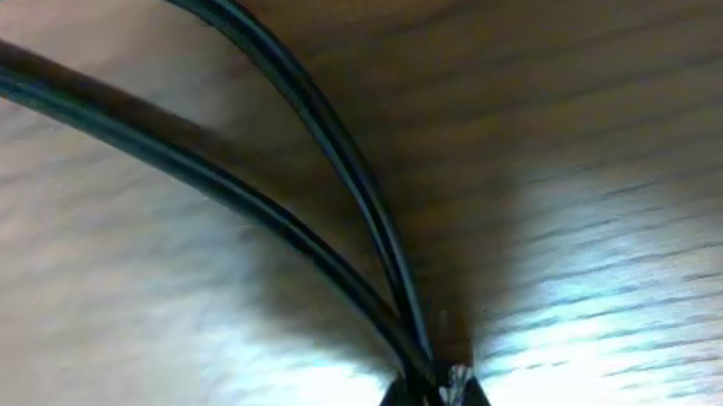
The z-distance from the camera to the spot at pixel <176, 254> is 9.3 centimetres.
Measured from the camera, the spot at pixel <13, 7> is 8.3 centimetres away.
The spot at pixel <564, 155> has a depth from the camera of 7.7 centimetres.
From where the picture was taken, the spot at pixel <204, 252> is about 9.2 centimetres away.
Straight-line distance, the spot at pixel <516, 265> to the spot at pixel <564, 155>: 1.8 centimetres.
